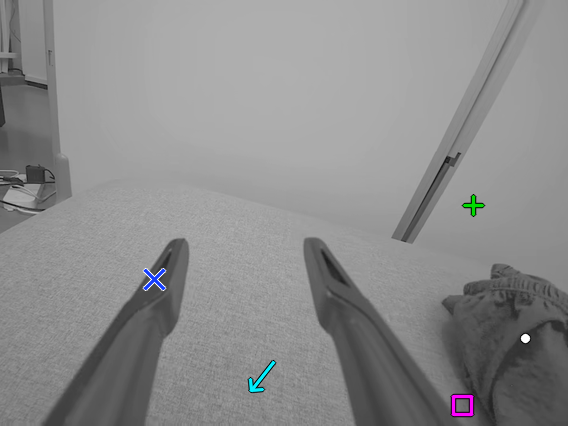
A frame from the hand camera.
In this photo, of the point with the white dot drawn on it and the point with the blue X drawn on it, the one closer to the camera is the point with the blue X drawn on it.
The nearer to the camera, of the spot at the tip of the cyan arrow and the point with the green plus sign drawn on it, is the spot at the tip of the cyan arrow.
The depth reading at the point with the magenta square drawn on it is 23.2cm.
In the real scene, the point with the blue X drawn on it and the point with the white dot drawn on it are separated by 27.7cm, point to point.
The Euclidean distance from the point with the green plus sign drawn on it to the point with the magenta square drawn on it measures 67.3cm.
